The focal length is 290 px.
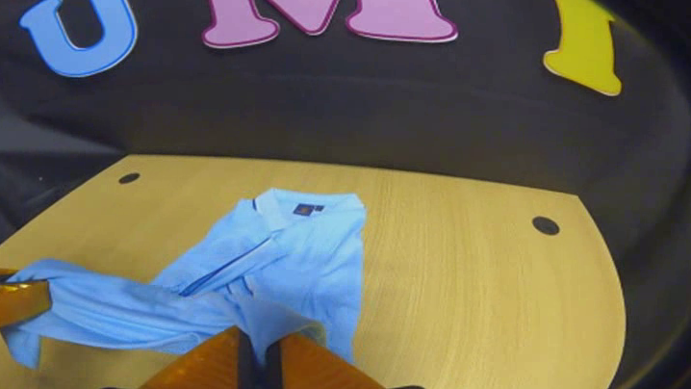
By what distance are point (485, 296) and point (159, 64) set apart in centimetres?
69.1

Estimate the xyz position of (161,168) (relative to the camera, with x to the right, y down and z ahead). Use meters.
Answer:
(-0.444, -0.085, 0.612)

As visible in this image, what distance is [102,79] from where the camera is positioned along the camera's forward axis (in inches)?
16.43

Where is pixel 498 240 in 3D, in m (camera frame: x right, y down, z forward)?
(0.283, 0.077, 0.450)

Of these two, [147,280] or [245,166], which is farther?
[245,166]

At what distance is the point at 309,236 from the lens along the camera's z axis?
42.2cm

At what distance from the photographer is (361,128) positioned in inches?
20.93

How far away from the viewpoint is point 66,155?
0.598 m

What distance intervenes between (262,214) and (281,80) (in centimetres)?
26.1

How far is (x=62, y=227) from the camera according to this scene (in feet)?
1.322

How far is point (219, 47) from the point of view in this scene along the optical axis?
38.9 cm

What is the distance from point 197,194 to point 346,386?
0.532 meters

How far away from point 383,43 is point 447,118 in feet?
0.600

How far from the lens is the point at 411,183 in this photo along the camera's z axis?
58.3 centimetres

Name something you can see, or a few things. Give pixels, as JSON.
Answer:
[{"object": "shirt", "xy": [91, 306]}]

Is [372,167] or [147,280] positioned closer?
[147,280]

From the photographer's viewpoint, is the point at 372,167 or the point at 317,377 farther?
the point at 372,167

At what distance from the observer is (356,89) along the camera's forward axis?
0.455m
